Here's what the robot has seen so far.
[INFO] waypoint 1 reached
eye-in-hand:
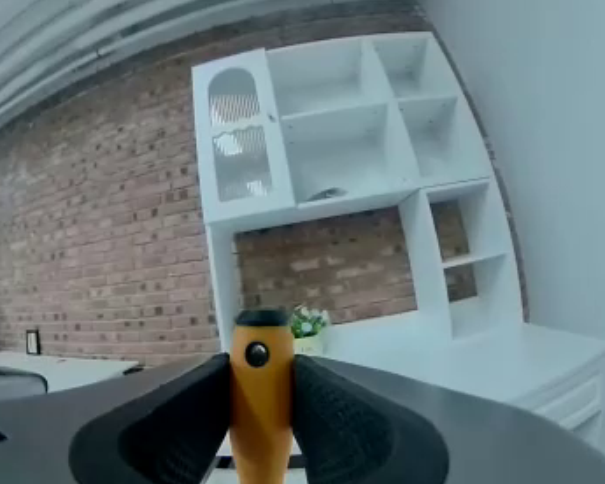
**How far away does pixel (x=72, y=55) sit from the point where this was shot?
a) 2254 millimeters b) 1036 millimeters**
b)

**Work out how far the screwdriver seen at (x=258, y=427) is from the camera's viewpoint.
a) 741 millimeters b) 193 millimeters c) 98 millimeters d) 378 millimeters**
c)

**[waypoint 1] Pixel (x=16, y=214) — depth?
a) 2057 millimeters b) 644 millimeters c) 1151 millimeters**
c)

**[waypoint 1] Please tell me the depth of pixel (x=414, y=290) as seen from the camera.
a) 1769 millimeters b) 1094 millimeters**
b)

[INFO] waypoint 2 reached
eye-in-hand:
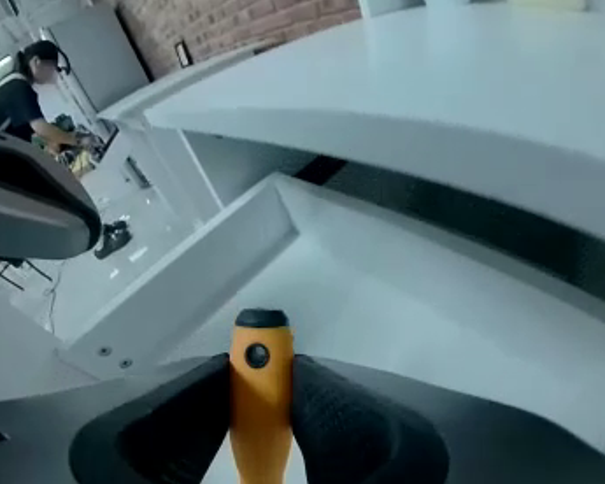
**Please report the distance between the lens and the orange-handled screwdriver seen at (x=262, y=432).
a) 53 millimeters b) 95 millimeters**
b)

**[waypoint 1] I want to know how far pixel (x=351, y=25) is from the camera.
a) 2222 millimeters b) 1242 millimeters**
b)

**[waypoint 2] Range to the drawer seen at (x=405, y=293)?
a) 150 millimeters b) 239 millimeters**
b)

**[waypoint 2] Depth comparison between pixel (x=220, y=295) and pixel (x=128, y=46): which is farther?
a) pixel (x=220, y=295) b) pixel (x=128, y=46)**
b)

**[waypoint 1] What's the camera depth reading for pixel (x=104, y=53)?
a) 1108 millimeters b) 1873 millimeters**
a)

